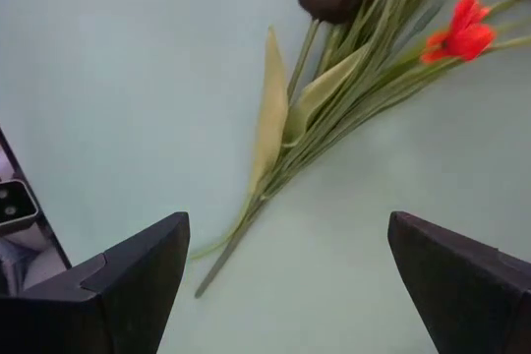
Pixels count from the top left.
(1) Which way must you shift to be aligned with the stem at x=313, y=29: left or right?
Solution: right
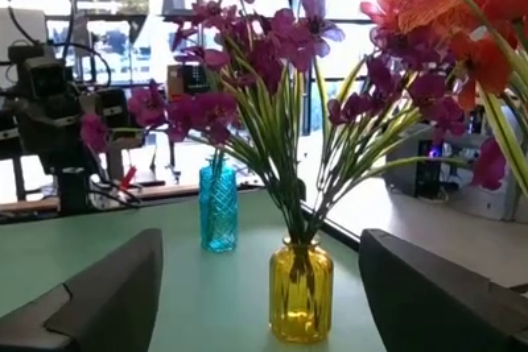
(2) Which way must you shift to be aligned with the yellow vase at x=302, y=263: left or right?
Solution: right
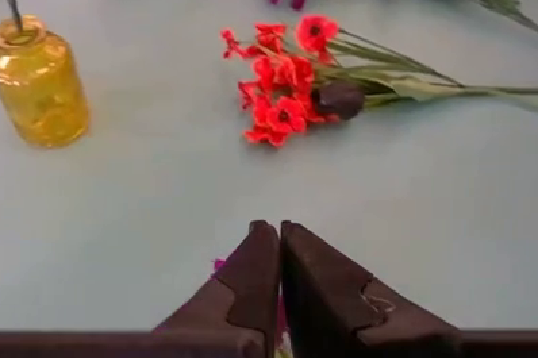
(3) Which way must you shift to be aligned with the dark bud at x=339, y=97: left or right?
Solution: right
